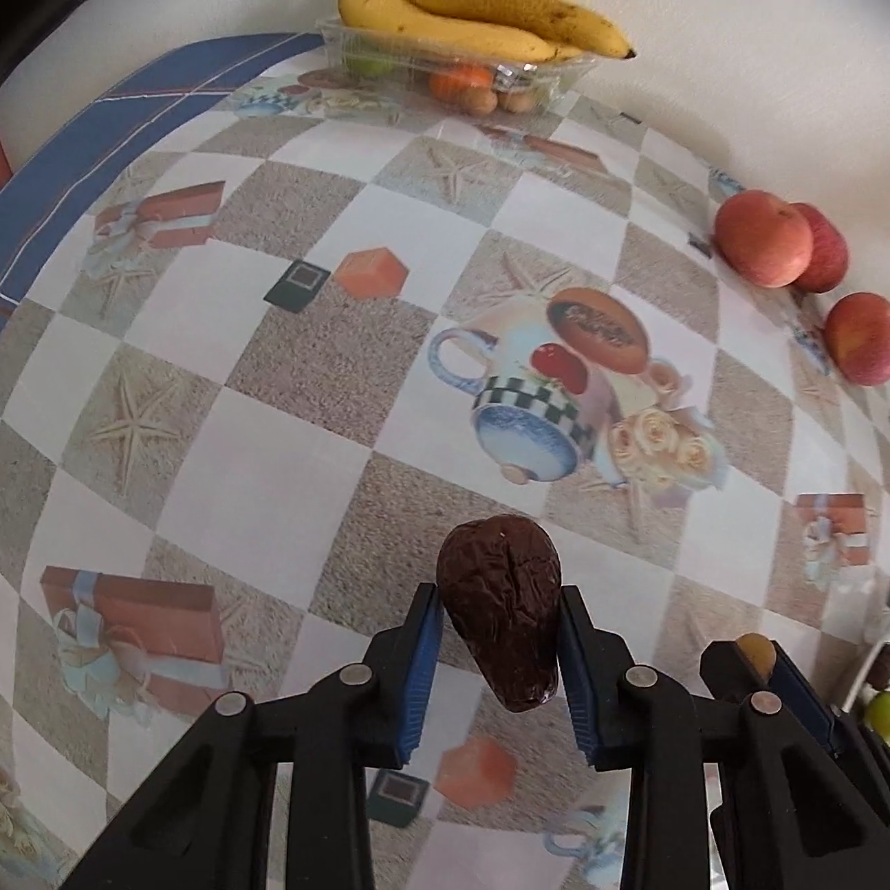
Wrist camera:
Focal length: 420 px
Which way should the wrist shift in the image, left or right, to go from hovering above the small yellow-brown round fruit near column 758, row 650 to hovering above the dark wrinkled date-like fruit near column 498, row 572?
left
Which direction, left or right as seen in the image, should the small yellow-brown round fruit near column 758, row 650 be nudged to get it farther from the dark wrinkled date-like fruit near column 498, row 572?
right
